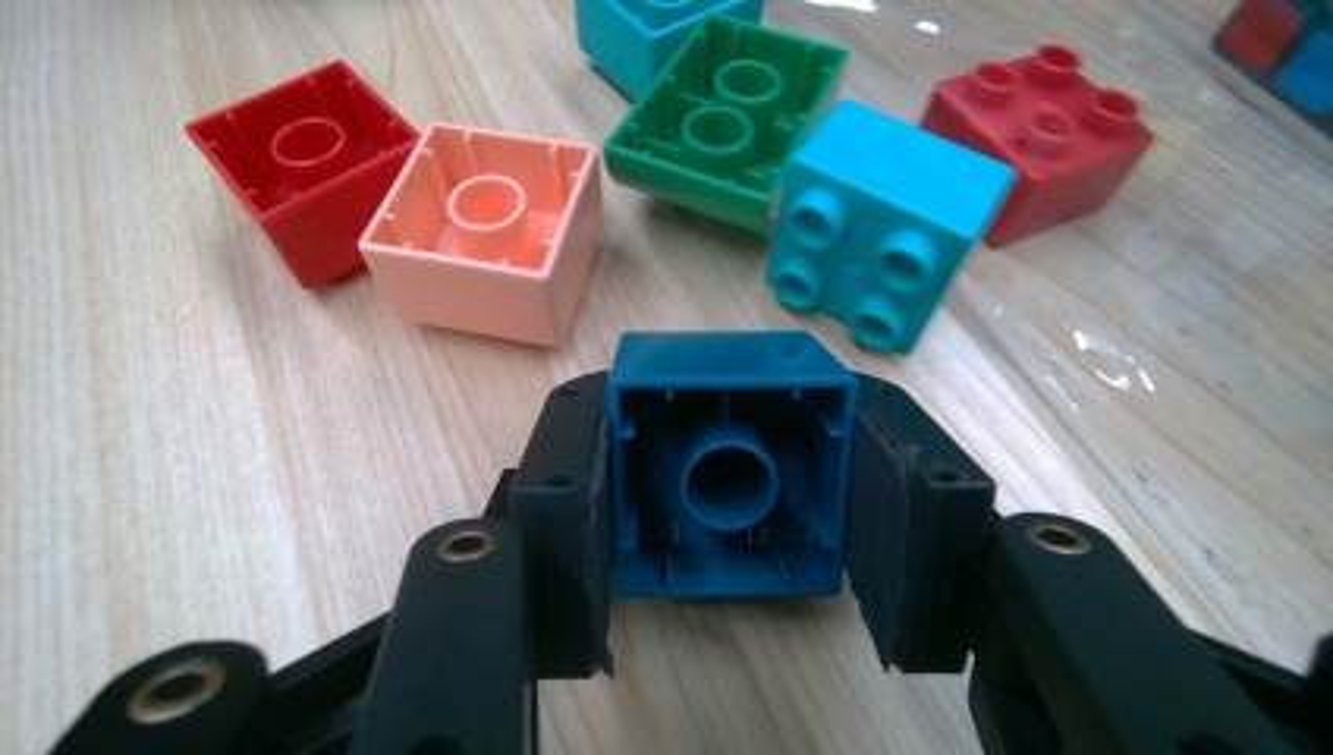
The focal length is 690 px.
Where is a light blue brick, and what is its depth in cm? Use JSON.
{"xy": [888, 221], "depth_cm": 10.7}
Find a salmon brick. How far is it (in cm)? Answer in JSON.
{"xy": [485, 234], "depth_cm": 11.3}
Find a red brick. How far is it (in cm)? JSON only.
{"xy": [300, 187], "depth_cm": 12.4}
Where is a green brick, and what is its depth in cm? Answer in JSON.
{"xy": [724, 121], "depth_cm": 12.9}
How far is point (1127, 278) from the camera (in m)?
0.139
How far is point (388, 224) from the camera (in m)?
0.112
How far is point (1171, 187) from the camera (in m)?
0.153
